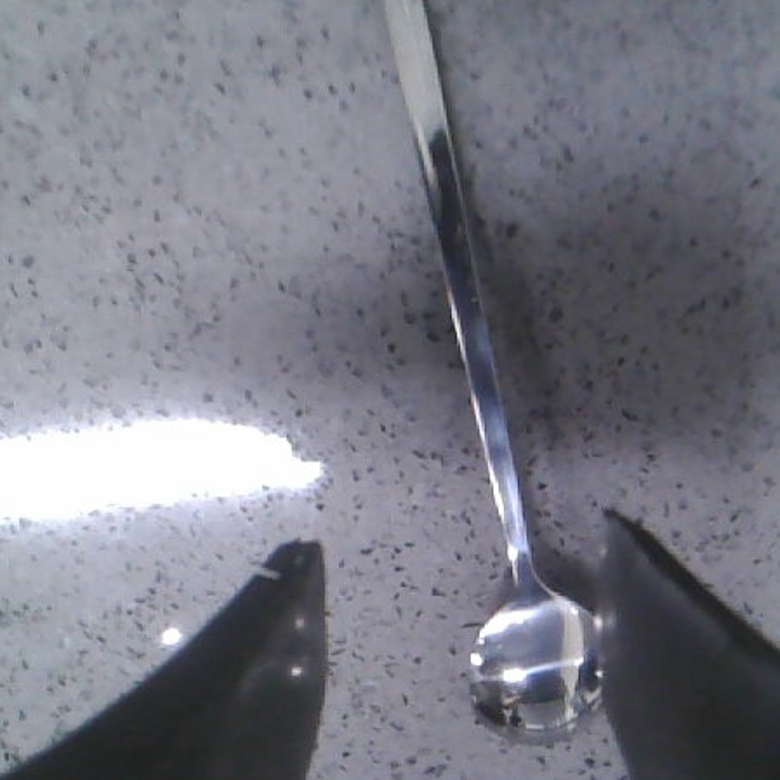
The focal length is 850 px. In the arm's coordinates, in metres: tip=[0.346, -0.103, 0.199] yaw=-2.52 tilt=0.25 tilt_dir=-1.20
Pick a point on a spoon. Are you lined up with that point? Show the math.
Spoon: at (535, 661)
Spot straight below the gripper: (446, 458)
Gap right in the image ≈ 0.021 m
Gap up in the image ≈ -0.050 m
Image right, in the arm's axes = (cos(yaw), sin(yaw)) = (cos(-2.52), sin(-2.52)) = (-0.813, -0.582)
Image up, in the arm's axes = (-sin(yaw), cos(yaw)) = (0.582, -0.813)
Move = gap right × image right + gap up × image up = 0.021 × (-0.813, -0.582) + (-0.050) × (0.582, -0.813) = (-0.046, 0.028) m
Goal = tip + move = (0.346, -0.103) + (-0.046, 0.028) = (0.300, -0.075) m
Distance to move = √((-0.046)² + 0.028²) = 0.054 m
Lined up (within 0.02 m)? 0.054 ≥ 0.02, so no
